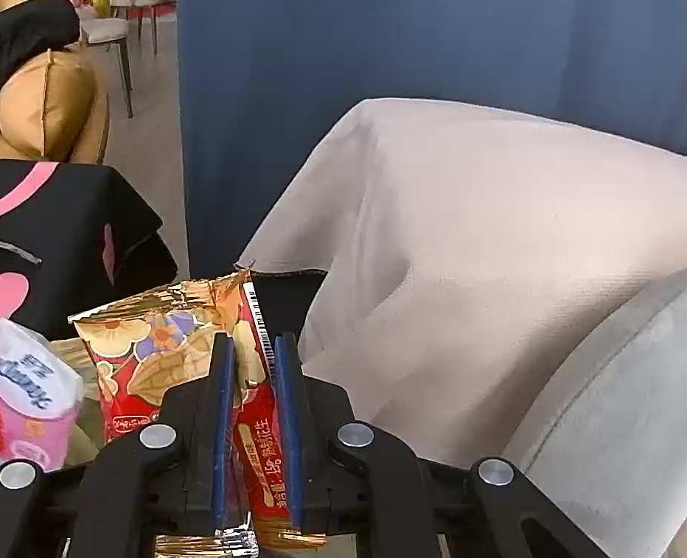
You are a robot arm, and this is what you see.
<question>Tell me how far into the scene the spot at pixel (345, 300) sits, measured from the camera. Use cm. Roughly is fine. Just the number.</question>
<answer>27</answer>
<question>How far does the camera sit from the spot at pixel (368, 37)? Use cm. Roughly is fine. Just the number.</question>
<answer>35</answer>
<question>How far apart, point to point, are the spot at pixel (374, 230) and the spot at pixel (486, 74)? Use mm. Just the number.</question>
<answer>231</answer>
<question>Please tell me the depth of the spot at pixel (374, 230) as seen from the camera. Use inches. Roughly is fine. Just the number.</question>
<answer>9</answer>
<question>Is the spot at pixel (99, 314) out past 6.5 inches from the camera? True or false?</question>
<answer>False</answer>
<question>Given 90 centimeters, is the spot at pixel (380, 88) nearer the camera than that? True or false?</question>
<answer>True</answer>
